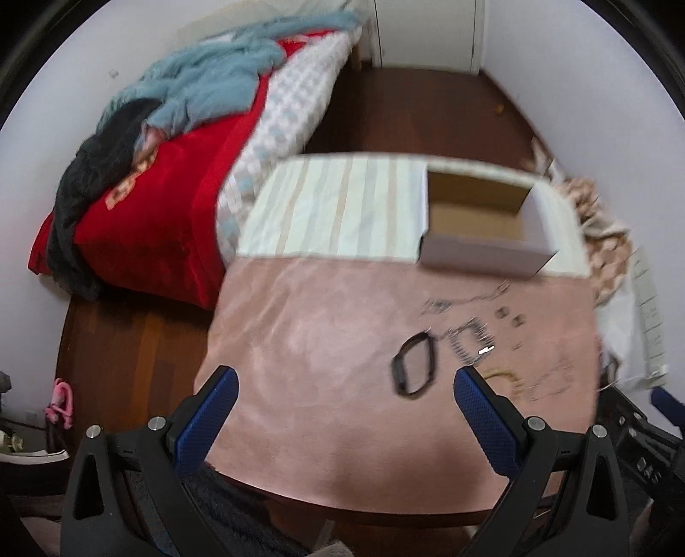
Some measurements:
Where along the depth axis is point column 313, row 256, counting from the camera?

0.348 m.

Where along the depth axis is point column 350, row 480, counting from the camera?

0.230 m.

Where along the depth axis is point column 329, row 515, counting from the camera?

0.219 m.

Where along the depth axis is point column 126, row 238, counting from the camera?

0.422 m.

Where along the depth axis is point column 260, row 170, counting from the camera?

0.430 m.

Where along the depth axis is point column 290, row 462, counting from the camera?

0.244 m.

